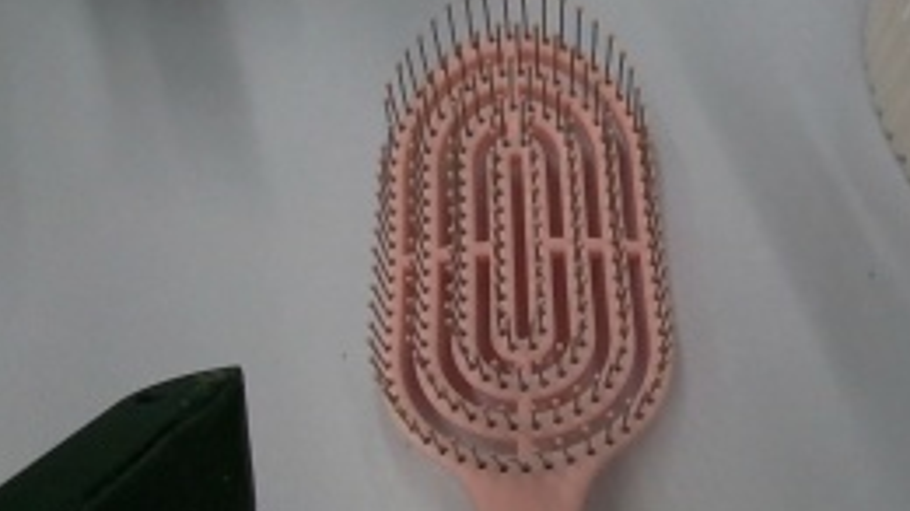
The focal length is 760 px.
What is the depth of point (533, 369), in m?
0.177
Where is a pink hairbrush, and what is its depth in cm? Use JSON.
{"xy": [523, 334], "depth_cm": 18.1}
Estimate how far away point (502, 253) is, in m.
0.189
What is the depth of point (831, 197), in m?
0.206
